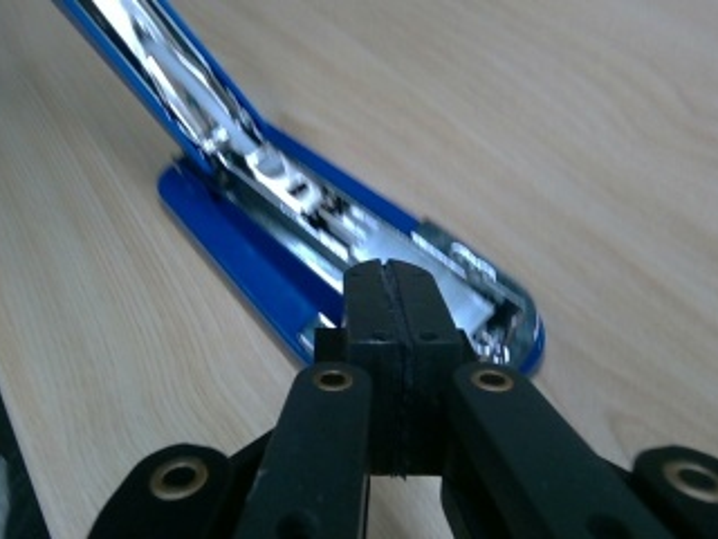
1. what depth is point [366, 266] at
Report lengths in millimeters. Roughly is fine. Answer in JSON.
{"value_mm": 106}
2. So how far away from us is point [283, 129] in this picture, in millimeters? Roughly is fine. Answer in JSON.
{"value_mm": 192}
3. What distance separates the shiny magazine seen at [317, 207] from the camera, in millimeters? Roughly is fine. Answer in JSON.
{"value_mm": 138}
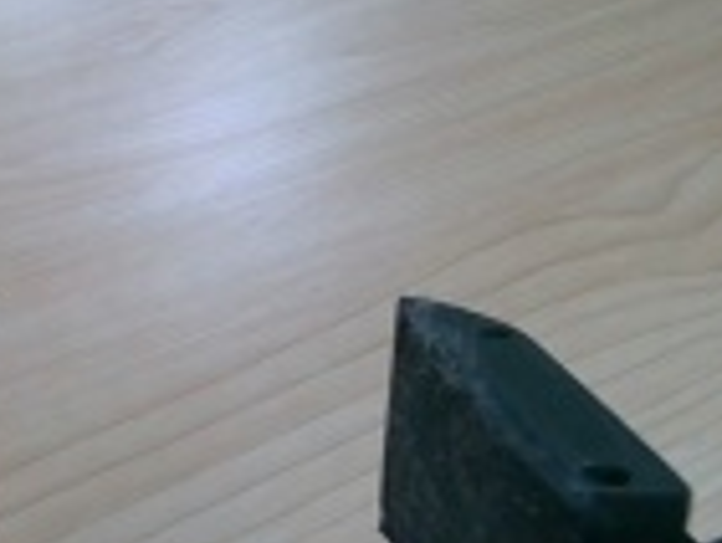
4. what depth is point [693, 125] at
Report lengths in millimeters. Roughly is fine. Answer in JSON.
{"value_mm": 362}
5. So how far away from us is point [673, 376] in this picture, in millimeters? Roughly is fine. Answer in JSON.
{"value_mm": 282}
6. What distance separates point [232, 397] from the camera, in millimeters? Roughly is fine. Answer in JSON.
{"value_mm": 258}
